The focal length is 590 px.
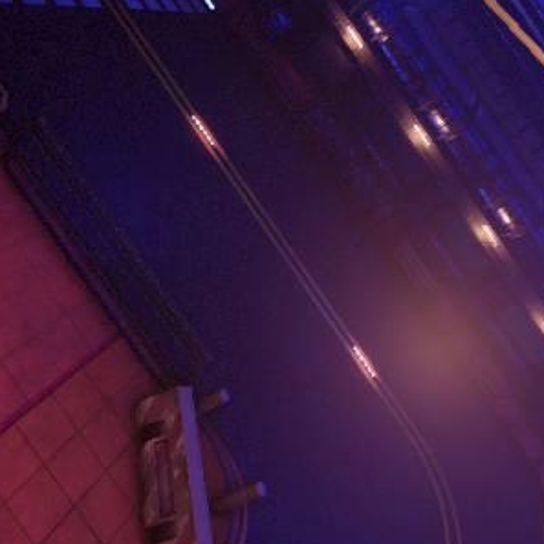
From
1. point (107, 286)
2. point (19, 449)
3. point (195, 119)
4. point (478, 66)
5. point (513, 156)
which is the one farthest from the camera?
point (478, 66)

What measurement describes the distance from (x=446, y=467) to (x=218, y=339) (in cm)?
934

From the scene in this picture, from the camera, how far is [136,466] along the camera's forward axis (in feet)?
31.5

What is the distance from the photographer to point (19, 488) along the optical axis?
8.08 metres

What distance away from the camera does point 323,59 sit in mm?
24766

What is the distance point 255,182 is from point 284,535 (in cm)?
940

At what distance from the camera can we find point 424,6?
21872mm

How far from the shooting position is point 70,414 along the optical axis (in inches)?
357

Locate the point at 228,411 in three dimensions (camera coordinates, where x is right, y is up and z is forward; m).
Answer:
(-0.83, -2.61, 12.00)

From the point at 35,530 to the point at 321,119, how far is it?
17.6 metres

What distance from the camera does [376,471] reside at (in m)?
15.1

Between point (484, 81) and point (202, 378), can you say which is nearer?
point (202, 378)

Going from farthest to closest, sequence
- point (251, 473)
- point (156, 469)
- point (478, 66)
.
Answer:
point (478, 66), point (251, 473), point (156, 469)

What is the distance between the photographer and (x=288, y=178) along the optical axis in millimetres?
19184

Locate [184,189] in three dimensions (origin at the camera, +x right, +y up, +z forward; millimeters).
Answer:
(-2127, 2090, 14241)

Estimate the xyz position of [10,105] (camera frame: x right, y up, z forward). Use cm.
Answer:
(-500, 324, 1104)

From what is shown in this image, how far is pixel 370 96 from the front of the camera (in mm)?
24513

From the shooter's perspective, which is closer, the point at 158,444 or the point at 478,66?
the point at 158,444

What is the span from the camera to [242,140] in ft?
58.7

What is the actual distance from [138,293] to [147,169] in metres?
3.43

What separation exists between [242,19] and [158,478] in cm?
1752

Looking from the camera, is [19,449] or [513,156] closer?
[19,449]

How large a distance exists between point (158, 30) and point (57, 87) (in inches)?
231
